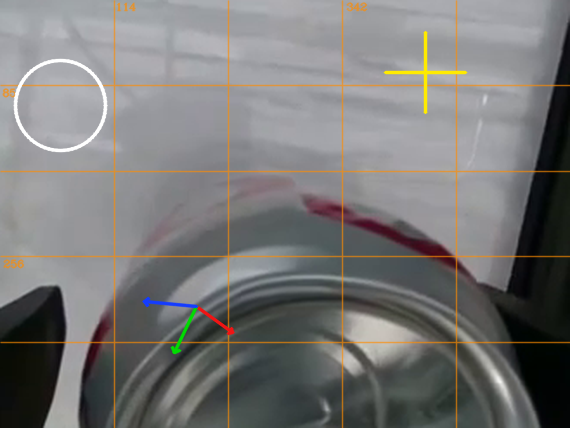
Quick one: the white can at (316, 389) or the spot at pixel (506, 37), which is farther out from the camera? Probably the spot at pixel (506, 37).
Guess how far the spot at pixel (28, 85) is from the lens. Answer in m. About 0.177 meters from the camera.
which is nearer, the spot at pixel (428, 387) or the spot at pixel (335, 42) The spot at pixel (428, 387) is closer to the camera.
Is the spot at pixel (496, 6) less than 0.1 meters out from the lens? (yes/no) no
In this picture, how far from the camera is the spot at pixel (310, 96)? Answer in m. Roughly 0.190 meters.
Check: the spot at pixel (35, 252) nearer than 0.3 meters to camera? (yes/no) yes
